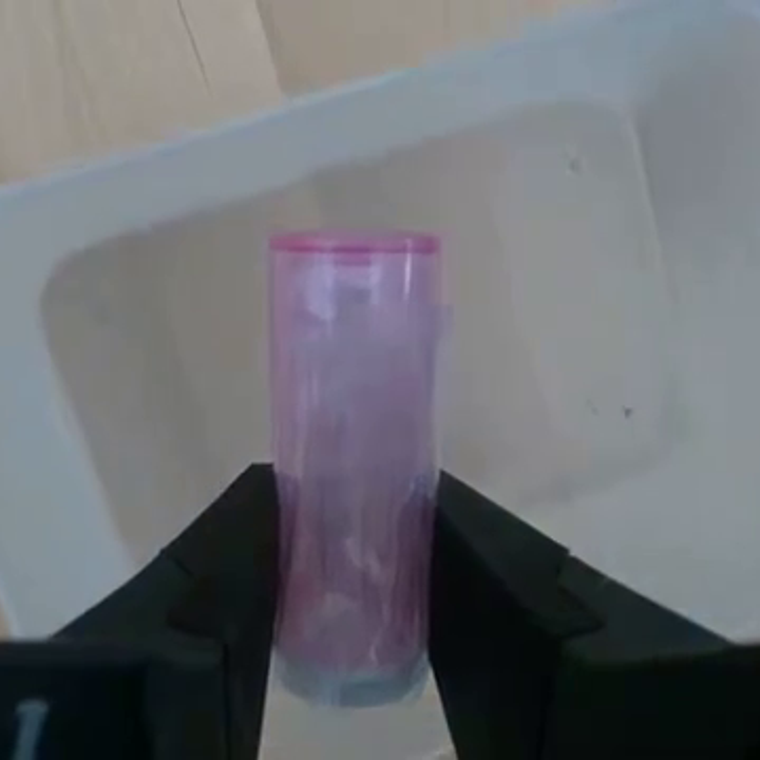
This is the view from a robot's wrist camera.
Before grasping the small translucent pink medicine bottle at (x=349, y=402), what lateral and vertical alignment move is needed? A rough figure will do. 2 millimeters left; 22 millimeters up
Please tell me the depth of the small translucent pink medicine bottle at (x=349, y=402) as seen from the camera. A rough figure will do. 87 millimeters
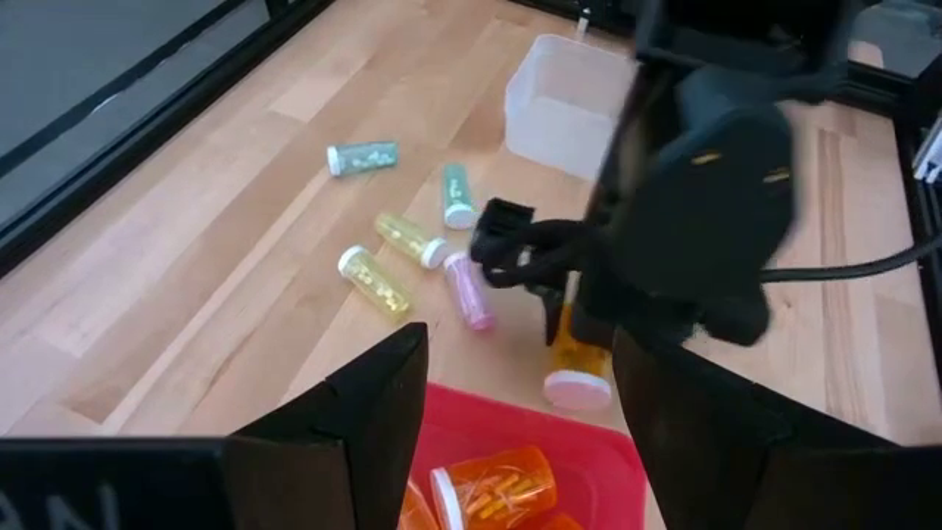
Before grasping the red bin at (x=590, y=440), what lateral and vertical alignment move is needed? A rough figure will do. 60 millimeters right; 141 millimeters down
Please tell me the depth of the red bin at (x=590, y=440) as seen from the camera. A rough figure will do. 289 millimeters
